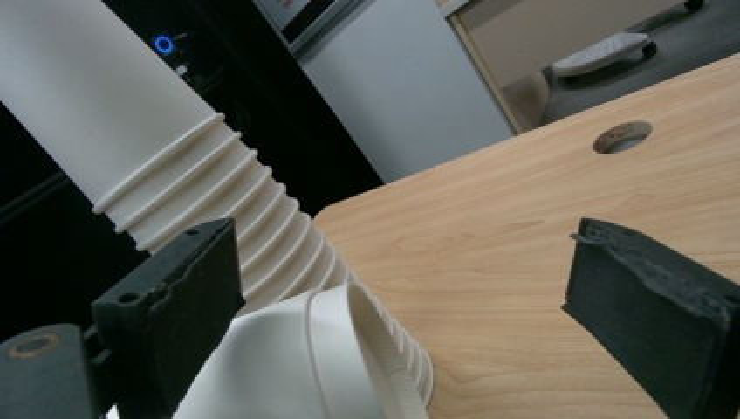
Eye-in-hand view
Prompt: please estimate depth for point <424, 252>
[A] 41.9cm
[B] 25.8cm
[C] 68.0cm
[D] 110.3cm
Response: [A]

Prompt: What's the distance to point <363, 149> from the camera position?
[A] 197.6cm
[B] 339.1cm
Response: [A]

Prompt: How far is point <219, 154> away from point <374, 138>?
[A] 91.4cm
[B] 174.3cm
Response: [B]

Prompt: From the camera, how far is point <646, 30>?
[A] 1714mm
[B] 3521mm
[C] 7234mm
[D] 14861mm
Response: [A]

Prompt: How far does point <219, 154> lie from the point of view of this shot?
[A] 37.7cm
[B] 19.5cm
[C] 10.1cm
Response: [B]

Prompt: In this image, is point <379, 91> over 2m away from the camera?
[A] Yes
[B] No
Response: [B]

